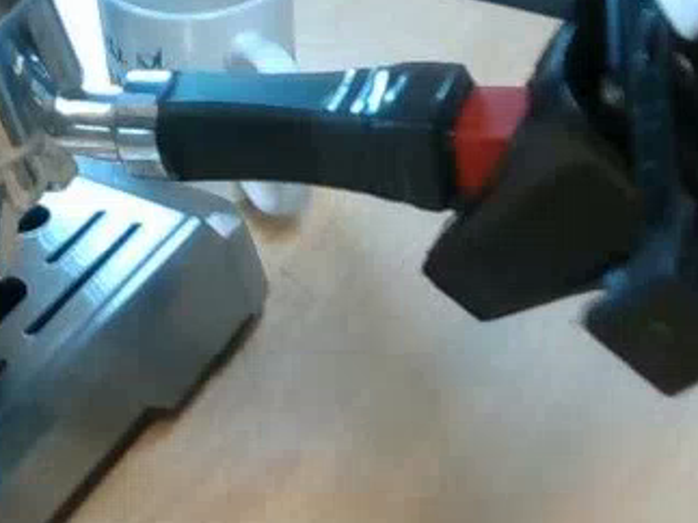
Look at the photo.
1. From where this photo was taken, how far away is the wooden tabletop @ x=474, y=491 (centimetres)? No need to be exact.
45
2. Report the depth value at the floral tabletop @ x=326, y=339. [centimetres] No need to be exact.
not in view
